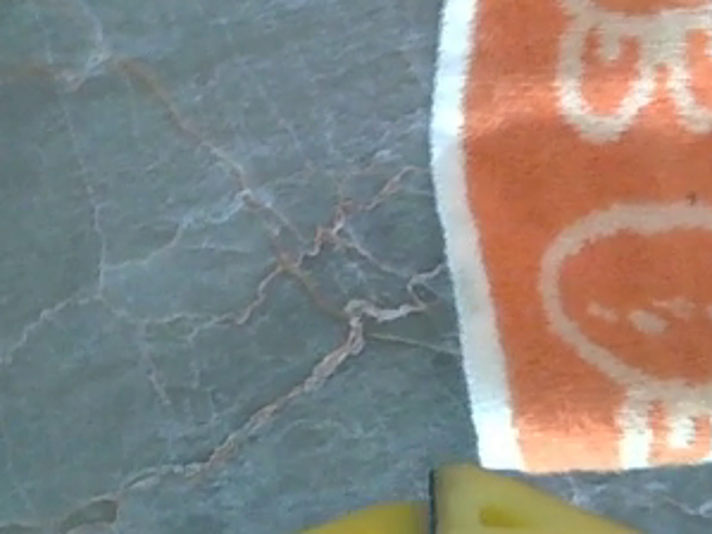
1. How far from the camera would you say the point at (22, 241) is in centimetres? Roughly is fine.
roughly 17 centimetres
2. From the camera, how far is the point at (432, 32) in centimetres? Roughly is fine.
roughly 17 centimetres
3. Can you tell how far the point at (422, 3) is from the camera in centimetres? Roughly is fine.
roughly 17 centimetres
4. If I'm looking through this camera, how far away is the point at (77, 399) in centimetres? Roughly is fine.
roughly 17 centimetres
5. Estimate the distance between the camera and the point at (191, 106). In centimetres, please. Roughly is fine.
roughly 17 centimetres
